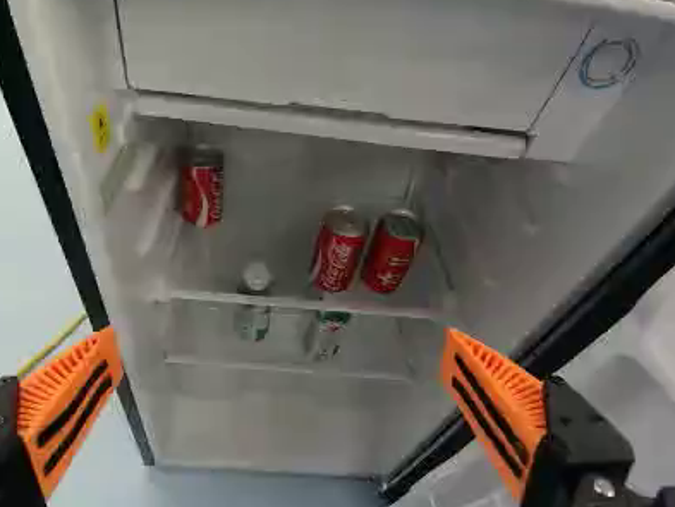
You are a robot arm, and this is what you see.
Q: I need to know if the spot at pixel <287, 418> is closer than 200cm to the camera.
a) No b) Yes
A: b)
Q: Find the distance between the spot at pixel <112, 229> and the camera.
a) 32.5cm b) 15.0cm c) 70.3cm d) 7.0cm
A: a)
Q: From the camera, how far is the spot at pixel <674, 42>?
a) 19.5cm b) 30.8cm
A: b)
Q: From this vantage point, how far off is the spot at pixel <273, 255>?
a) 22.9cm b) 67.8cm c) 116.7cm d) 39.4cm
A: b)
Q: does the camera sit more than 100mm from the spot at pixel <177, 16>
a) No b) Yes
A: b)
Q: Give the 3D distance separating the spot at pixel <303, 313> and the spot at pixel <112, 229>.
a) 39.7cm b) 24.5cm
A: a)
